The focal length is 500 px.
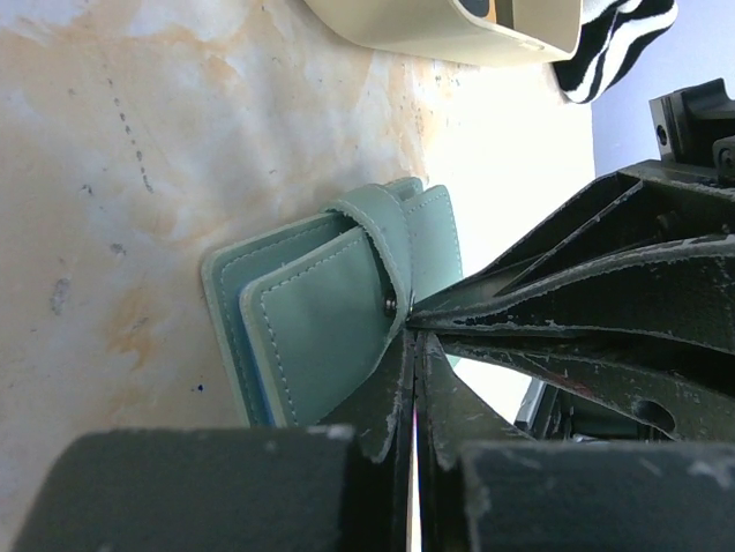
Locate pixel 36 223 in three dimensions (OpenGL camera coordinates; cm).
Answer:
(-5.5, 0.9, -8.8)

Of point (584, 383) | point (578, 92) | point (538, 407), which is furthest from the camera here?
point (578, 92)

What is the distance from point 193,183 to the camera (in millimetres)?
112

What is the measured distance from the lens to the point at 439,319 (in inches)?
5.56

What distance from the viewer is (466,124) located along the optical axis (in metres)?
0.234

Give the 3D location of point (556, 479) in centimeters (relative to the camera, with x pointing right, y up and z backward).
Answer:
(1.2, -1.3, -3.0)

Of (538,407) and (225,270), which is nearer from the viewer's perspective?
(225,270)

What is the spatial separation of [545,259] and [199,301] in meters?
0.089

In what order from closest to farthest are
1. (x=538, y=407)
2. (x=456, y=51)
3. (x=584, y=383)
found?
(x=584, y=383) → (x=456, y=51) → (x=538, y=407)

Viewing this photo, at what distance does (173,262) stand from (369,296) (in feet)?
0.171

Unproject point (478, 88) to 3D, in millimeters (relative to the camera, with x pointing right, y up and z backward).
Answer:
(56, 94, -245)

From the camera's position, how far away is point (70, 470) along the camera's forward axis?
0.033 meters

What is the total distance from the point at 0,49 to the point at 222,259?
51 millimetres

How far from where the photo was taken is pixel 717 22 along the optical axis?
46.9cm

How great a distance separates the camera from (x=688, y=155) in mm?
126

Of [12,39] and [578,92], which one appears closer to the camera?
[12,39]

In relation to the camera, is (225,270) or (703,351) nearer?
(703,351)

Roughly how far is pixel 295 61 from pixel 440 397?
98 mm

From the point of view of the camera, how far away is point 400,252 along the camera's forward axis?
144mm

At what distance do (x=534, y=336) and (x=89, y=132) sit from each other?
105 mm

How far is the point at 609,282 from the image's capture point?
96 millimetres

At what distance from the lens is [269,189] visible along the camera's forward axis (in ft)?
0.429

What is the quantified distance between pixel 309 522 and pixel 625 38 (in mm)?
466
